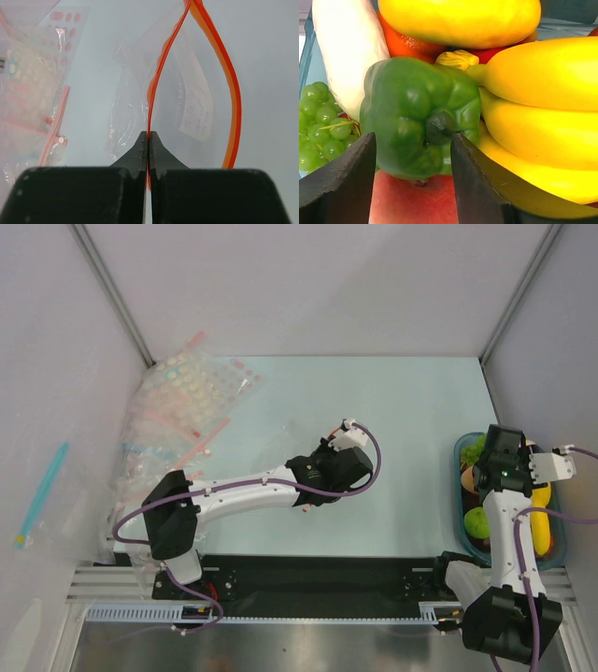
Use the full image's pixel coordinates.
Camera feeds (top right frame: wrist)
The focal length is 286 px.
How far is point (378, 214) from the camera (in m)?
0.193
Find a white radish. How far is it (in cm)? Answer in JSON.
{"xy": [348, 37], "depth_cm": 23.3}
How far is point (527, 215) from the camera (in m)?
0.057
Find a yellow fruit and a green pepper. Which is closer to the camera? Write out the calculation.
Yellow fruit: at (459, 5), depth ≈ 19.7 cm
Green pepper: at (409, 113), depth ≈ 16.0 cm
Comparison: 16.0 < 19.7
Closer: green pepper
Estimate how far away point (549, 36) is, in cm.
24.7
